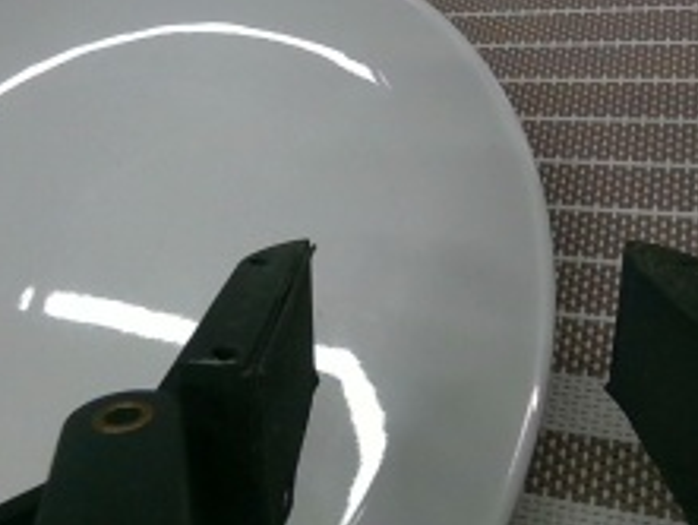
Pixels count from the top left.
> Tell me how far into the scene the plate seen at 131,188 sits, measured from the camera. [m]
0.182m.
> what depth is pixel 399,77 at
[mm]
160mm.
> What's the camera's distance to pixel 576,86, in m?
0.162m.
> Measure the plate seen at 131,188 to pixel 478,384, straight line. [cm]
10.9cm.
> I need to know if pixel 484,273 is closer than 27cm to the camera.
Yes.
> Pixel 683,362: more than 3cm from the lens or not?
Yes.
